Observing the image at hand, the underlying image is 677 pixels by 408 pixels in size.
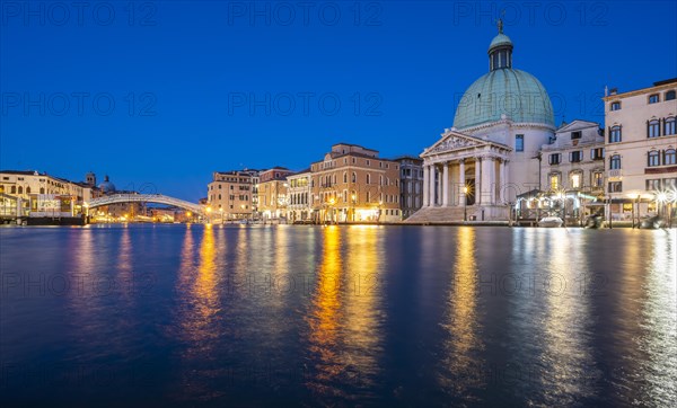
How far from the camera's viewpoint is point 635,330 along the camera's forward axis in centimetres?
391

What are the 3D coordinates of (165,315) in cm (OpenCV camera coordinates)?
(-193, 124, 457)

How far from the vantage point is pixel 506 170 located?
6450 centimetres

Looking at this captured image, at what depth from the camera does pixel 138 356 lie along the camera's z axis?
3211mm

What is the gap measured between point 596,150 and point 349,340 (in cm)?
5959

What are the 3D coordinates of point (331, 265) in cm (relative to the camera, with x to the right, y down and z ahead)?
(-17, 140, 932)

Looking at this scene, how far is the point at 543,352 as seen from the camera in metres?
3.29

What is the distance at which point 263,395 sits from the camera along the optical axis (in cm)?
252

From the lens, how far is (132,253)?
13219 millimetres

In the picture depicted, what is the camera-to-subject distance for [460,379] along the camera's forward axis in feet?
8.98

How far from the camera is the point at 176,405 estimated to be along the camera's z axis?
241 cm

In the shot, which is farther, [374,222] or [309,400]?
[374,222]

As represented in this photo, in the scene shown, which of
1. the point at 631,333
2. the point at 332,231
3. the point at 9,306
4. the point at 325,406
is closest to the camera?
the point at 325,406

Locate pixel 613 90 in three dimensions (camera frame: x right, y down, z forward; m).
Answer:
(32.67, -13.49, 48.84)

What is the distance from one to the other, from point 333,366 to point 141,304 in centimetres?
322

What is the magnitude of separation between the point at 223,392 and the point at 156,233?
3096 cm

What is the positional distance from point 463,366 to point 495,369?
232mm

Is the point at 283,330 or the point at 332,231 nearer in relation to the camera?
the point at 283,330

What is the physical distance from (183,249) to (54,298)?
9.15m

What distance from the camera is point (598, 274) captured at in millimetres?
7770

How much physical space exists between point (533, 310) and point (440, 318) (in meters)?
1.28

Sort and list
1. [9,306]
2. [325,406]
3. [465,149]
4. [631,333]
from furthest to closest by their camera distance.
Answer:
[465,149] > [9,306] > [631,333] > [325,406]

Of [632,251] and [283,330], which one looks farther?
[632,251]
